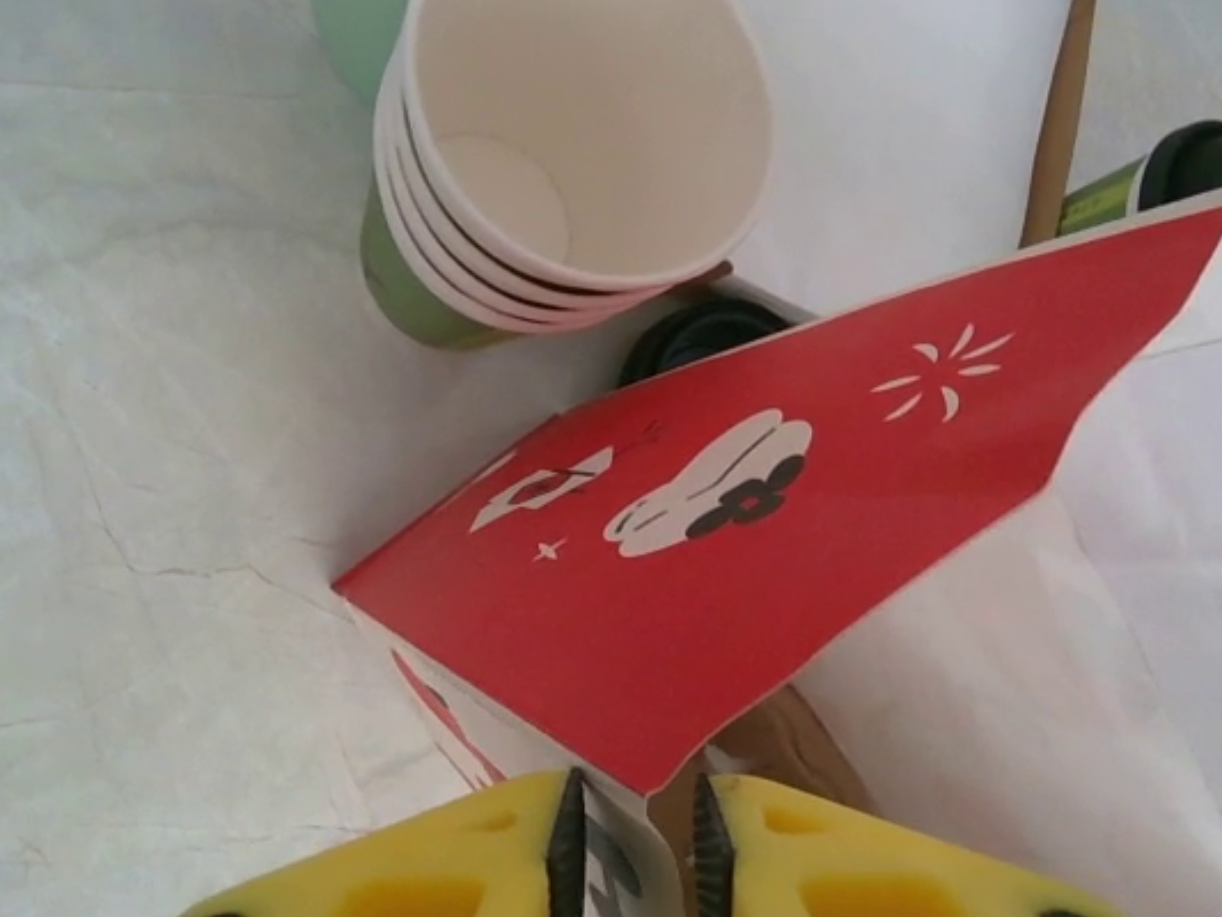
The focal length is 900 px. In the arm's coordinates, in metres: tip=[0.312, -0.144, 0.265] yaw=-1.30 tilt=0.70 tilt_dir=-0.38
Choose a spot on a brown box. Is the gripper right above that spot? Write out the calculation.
Brown box: at (1062, 88)
Where the gripper would land: (317, 636)
Gap right in the picture ≈ 0.312 m
Gap up in the picture ≈ 0.238 m
Picture right, in the arm's axes = (cos(yaw), sin(yaw)) = (cos(-1.30), sin(-1.30)) = (0.267, -0.964)
Picture up, in the arm's axes = (-sin(yaw), cos(yaw)) = (0.964, 0.267)
Move = gap right * picture right + gap up * picture up = 0.312 * (0.267, -0.964) + 0.238 * (0.964, 0.267) = (0.313, -0.237) m
Target = tip + move = (0.312, -0.144) + (0.313, -0.237) = (0.625, -0.381) m
Distance to move = sqrt(0.313^2 + (-0.237)^2) = 0.393 m
Lined up (within 0.02 m)? 0.393 >= 0.02, so no
